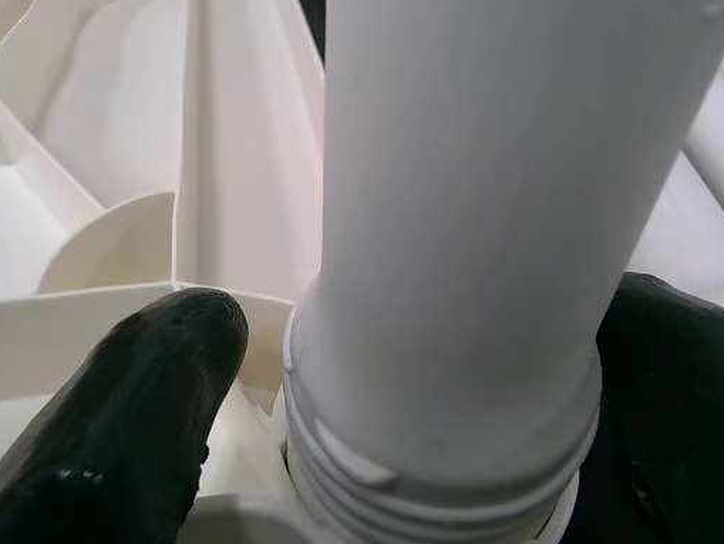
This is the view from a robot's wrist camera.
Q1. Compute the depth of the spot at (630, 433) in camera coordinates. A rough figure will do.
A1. 3 inches

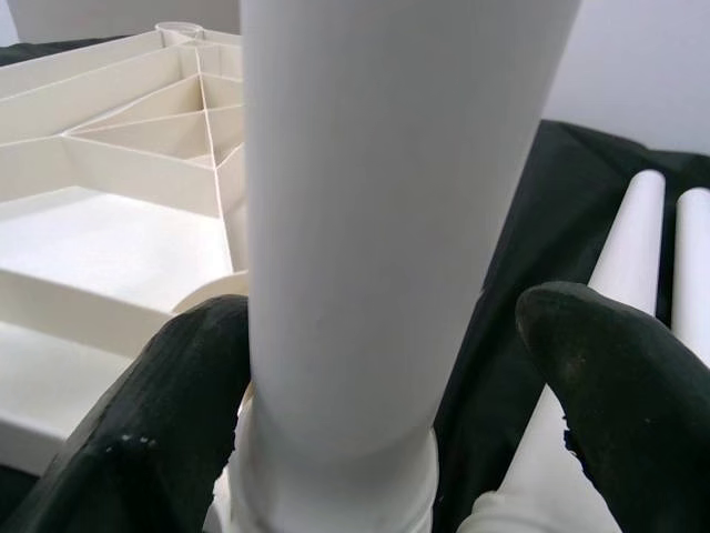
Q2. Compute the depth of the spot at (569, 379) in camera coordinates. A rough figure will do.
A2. 3 inches

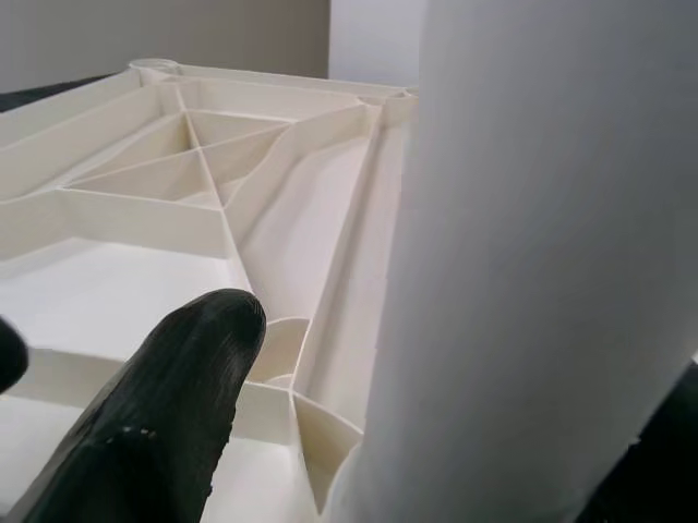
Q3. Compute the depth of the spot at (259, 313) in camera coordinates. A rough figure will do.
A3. 4 inches

